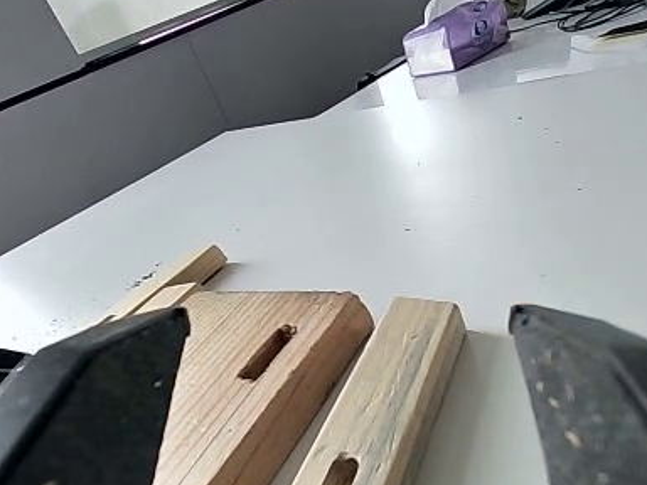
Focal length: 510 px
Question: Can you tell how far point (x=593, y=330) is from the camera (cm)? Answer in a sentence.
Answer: Measured from the camera, point (x=593, y=330) is 7.4 centimetres away.

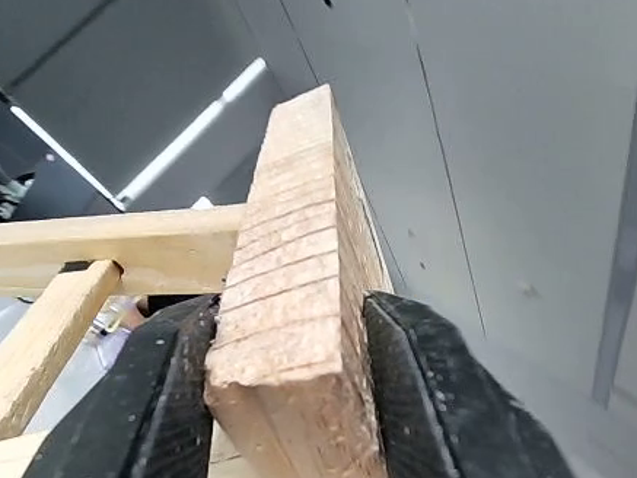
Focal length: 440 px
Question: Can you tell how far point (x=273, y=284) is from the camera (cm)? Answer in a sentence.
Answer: Measured from the camera, point (x=273, y=284) is 9.3 centimetres away.

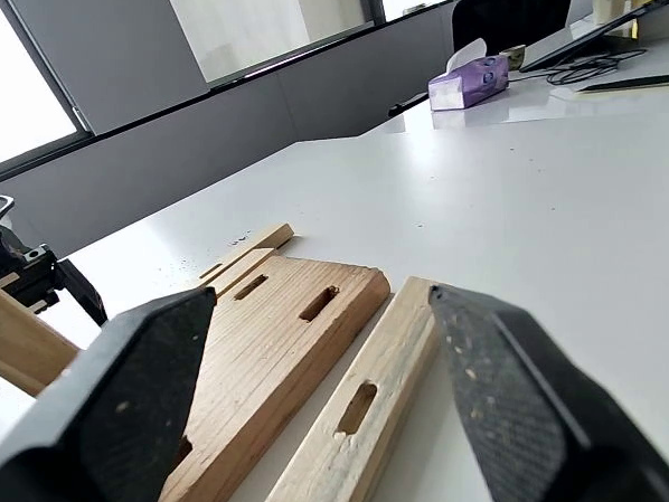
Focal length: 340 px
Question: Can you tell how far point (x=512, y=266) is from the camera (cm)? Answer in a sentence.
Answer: Measured from the camera, point (x=512, y=266) is 24.4 centimetres away.

